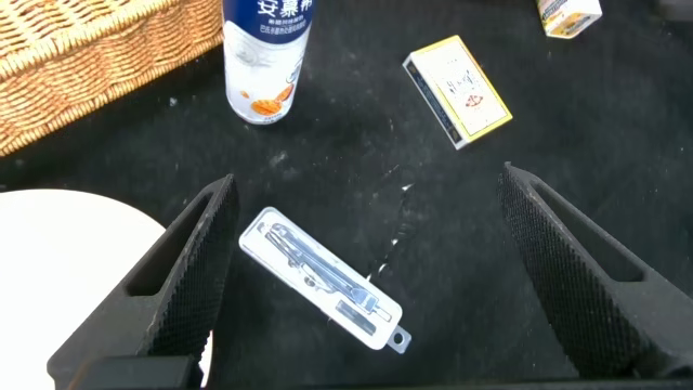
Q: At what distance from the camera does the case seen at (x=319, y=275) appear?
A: 24.5 cm
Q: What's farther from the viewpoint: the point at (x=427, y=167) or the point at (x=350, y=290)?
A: The point at (x=427, y=167)
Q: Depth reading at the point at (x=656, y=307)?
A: 6.9 cm
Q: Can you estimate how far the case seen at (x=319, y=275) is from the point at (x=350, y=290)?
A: 2.4 cm
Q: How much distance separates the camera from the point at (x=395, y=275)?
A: 27.0 cm
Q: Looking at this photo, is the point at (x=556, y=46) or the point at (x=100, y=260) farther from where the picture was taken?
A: The point at (x=556, y=46)
